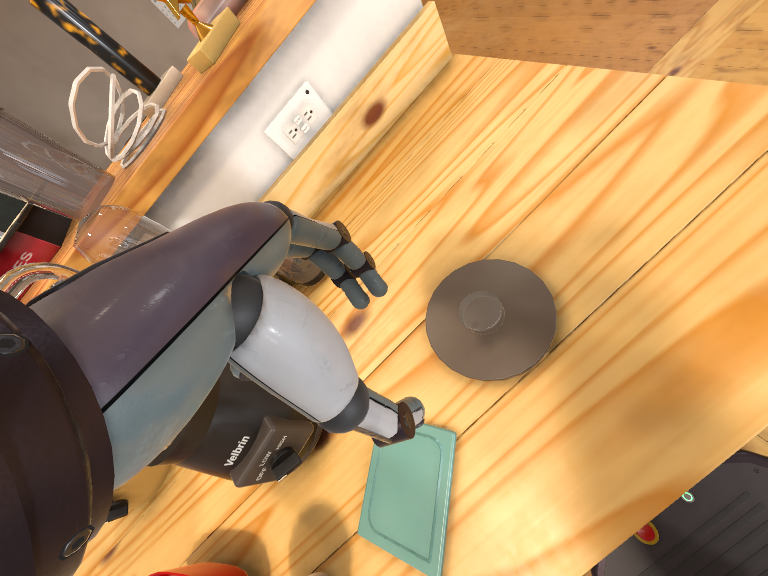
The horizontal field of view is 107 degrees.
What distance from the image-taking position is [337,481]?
361mm

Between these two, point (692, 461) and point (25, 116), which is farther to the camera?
point (25, 116)

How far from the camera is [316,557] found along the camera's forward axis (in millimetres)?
339

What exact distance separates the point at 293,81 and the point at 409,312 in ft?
1.428

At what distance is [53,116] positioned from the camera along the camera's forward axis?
2661 millimetres

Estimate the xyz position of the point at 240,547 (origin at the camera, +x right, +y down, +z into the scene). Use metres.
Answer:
(-0.202, 0.365, 0.398)

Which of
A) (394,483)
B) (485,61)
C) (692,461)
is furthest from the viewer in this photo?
(485,61)

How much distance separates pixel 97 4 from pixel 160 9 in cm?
45.7

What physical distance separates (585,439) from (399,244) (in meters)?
0.330

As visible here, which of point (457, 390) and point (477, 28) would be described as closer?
point (457, 390)

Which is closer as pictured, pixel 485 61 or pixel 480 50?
pixel 485 61

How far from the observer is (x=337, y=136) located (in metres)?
0.549

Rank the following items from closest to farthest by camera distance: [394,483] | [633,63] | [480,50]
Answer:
[394,483] → [633,63] → [480,50]

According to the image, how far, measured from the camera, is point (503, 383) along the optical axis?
1.004 ft

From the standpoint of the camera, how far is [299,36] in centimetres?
44.9

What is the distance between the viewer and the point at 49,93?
2.572 metres

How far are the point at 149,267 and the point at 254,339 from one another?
29 millimetres

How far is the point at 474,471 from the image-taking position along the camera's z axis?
289 millimetres

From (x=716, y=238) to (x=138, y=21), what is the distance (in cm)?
420.6

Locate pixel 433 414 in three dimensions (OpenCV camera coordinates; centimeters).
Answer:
(5.8, 14.8, 33.1)

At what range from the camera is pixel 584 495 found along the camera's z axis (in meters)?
0.242

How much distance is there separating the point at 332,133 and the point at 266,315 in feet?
1.826

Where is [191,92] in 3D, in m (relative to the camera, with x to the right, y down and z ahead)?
(-0.286, -0.291, 0.421)
